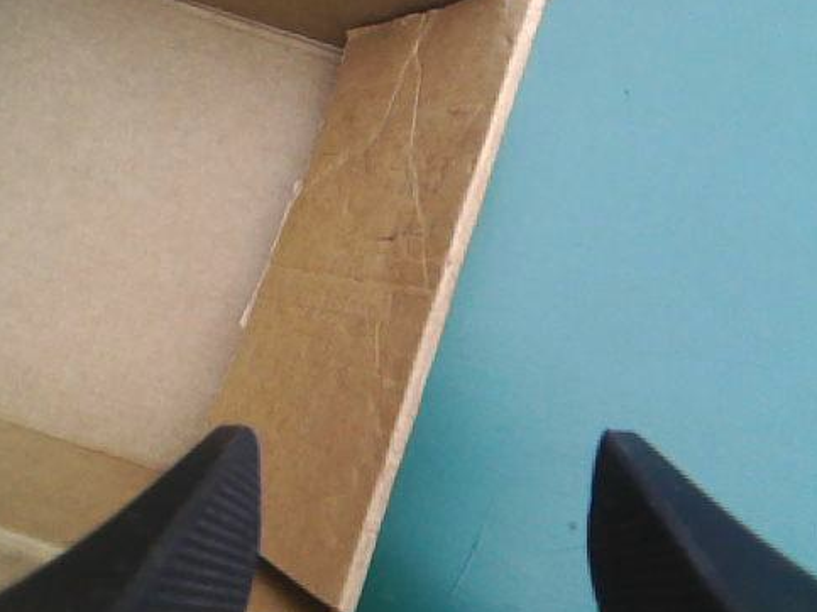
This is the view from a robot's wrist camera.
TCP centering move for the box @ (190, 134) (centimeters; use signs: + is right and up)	(-8.5, 1.0)
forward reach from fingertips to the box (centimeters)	20.3
